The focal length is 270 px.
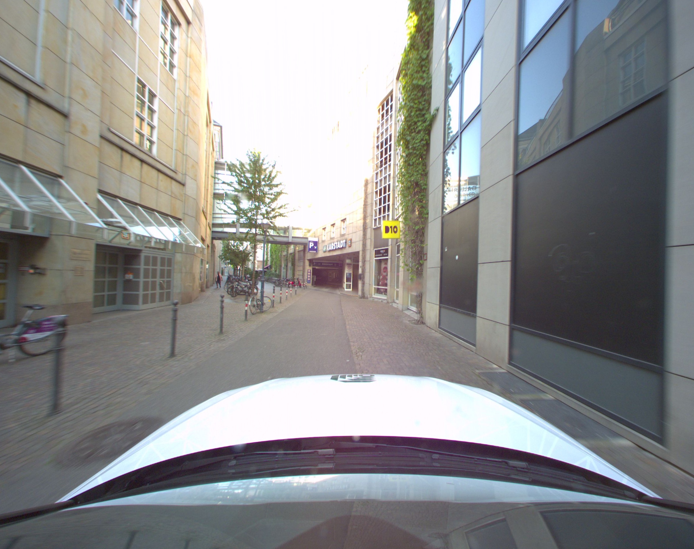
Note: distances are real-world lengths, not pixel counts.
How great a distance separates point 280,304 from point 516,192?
12.3 meters

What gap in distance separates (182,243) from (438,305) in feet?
31.8

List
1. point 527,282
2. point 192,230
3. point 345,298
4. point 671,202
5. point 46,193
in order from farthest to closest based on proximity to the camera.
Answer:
point 345,298 → point 192,230 → point 46,193 → point 527,282 → point 671,202

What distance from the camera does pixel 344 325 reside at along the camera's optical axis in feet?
27.3

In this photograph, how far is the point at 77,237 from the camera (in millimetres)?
7395

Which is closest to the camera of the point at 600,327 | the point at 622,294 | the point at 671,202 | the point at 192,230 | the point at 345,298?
the point at 671,202

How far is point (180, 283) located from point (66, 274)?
523 centimetres

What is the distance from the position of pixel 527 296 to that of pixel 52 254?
1082 centimetres

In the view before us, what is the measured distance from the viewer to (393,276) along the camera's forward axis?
14.9m

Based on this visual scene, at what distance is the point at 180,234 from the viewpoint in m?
12.3

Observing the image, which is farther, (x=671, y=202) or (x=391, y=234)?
(x=391, y=234)

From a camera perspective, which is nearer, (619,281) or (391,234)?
(619,281)

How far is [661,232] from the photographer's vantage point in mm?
2229

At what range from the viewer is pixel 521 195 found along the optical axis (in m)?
3.98

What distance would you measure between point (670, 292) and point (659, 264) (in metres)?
0.23

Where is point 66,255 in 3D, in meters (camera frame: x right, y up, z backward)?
(-7.35, 0.49, -7.08)

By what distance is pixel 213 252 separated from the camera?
1168 inches

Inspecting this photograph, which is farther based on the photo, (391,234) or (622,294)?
(391,234)

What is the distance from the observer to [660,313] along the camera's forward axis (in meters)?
2.22

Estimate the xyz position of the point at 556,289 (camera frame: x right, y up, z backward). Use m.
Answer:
(2.63, -0.18, -3.36)

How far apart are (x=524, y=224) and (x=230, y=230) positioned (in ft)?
89.7

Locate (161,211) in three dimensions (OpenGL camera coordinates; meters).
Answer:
(-7.49, 2.53, -10.87)

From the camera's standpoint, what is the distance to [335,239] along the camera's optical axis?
76.9 feet
